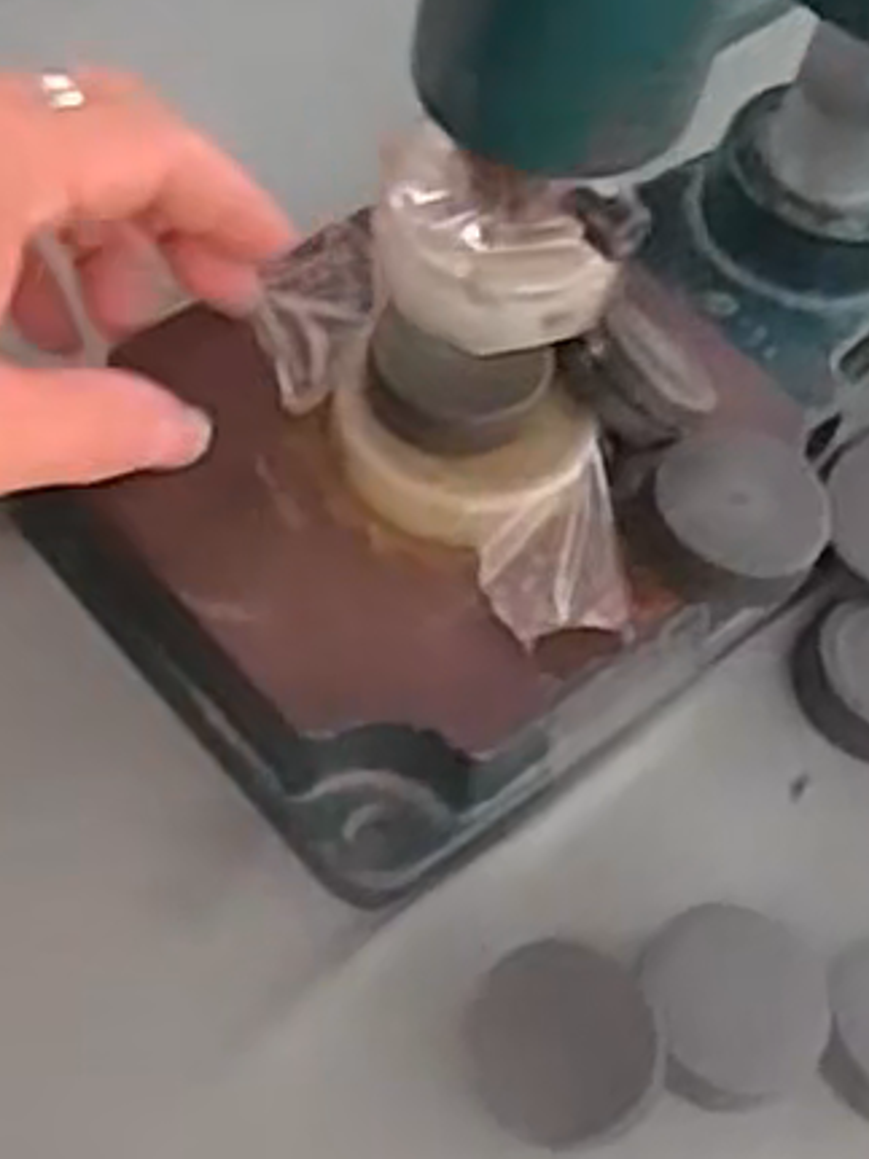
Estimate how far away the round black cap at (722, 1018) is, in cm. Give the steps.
Endpoints: (730, 904), (730, 1110)
True span: about 3.6 cm
Span in the image = 1110 - 904 = 206 px
Focal length: about 1850 px
Depth = focal length * true span / span in the image = 1850 * 3.6 / 206 = 32.3 cm
